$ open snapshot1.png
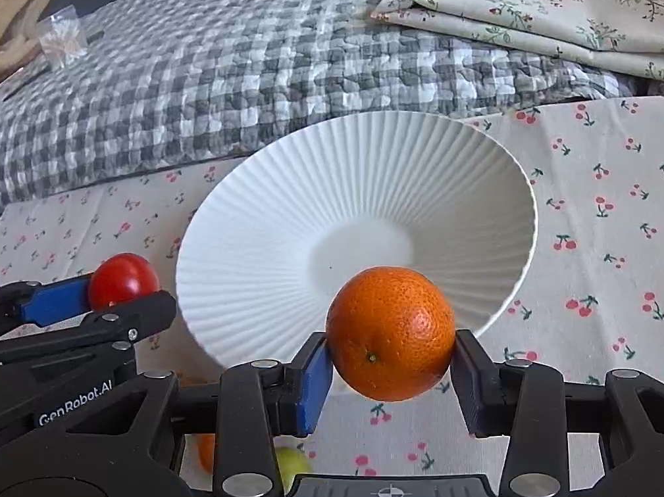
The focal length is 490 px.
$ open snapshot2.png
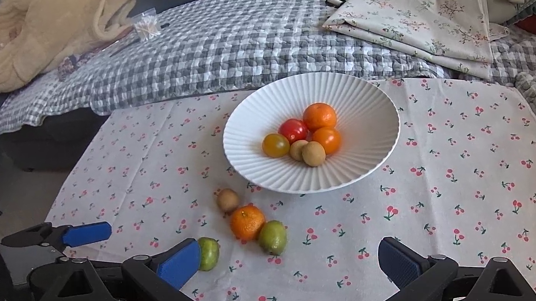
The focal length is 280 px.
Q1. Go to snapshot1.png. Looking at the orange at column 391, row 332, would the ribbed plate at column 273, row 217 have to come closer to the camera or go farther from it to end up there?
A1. closer

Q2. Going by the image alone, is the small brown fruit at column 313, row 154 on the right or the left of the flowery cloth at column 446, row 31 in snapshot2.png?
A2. left

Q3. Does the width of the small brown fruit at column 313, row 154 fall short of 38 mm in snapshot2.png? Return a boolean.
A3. True

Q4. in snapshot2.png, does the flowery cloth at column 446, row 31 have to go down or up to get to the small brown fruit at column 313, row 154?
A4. down

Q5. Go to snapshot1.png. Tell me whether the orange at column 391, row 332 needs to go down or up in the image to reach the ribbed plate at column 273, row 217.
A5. up

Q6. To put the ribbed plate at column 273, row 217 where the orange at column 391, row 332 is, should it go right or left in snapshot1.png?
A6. right

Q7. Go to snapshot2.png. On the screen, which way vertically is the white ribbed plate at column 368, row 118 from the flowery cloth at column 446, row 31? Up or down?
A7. down

